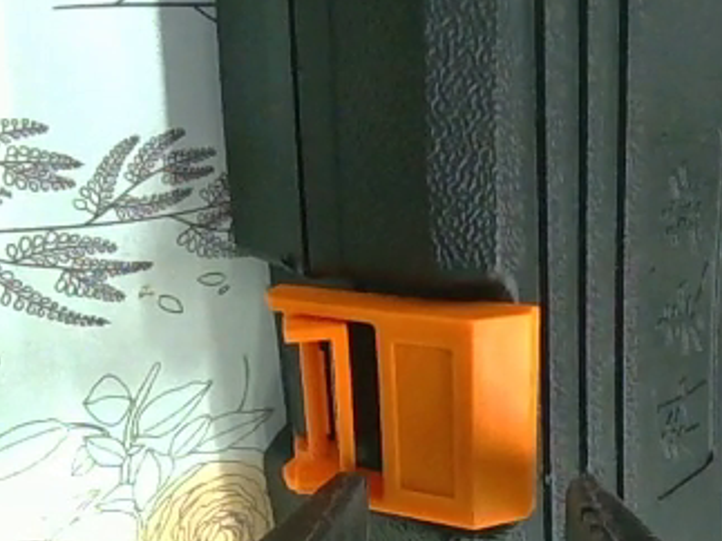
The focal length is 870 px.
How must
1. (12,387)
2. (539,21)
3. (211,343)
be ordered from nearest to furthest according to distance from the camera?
(539,21) → (12,387) → (211,343)

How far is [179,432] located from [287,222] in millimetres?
52

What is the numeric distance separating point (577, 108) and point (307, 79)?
0.045 m

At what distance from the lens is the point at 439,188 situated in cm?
13.7

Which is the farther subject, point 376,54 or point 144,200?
point 144,200

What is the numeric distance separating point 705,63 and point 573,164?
46 millimetres

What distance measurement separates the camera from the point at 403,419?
145 millimetres

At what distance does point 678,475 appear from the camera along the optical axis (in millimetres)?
186

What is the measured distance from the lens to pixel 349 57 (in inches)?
5.64

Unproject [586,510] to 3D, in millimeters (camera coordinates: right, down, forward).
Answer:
(33, 35, 121)

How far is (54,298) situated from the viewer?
6.39 inches

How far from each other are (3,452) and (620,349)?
0.375ft

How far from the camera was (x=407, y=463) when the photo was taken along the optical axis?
0.146m

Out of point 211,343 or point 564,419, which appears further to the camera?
point 211,343

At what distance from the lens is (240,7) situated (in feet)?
0.526

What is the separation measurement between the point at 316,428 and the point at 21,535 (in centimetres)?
5.7

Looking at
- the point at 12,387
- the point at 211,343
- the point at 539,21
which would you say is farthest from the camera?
the point at 211,343

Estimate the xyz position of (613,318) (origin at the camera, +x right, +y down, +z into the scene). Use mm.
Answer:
(48, 9, 163)

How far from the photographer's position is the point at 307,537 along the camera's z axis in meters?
0.110

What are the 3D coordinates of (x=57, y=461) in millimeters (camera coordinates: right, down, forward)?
(-55, 35, 165)

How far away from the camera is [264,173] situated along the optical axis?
16.3cm

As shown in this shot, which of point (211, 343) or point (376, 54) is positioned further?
point (211, 343)

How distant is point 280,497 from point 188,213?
63 mm
